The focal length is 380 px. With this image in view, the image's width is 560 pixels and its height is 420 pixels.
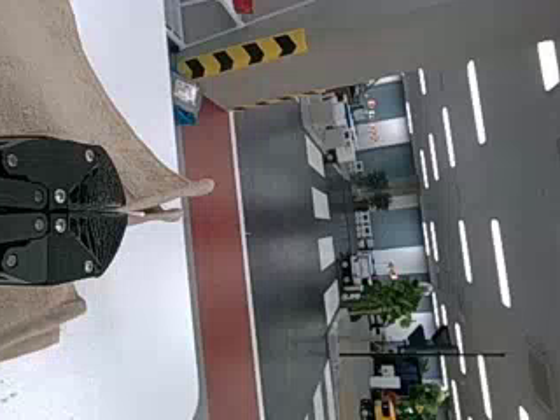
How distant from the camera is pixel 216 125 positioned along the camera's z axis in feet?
9.919

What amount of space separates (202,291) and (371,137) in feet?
30.280

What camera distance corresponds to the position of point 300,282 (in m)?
5.127

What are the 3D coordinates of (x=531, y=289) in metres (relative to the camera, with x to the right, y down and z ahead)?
(3.063, 0.975, 4.836)

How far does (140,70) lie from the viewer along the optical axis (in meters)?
0.467

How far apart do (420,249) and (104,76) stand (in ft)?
39.666

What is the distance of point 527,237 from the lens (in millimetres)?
4751

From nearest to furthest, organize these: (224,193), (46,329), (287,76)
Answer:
(46,329)
(287,76)
(224,193)

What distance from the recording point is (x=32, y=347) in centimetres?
27.2

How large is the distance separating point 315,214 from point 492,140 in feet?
9.723

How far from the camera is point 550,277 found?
4.255 m

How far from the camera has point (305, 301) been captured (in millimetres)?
5267

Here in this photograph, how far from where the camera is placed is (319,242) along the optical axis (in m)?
7.016

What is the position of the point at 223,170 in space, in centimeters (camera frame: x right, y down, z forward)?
(-47.1, -32.3, 309.7)

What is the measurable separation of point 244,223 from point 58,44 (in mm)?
3109

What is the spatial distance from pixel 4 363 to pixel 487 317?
8081mm

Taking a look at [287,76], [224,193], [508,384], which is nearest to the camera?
[287,76]

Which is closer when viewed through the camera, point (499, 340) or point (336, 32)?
point (336, 32)

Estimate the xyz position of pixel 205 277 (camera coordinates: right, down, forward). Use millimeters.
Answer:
(-518, 467, 2608)

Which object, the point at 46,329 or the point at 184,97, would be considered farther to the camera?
the point at 184,97

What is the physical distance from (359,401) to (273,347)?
6.225 metres

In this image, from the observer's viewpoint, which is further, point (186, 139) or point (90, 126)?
point (186, 139)

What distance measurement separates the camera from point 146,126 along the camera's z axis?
0.463m
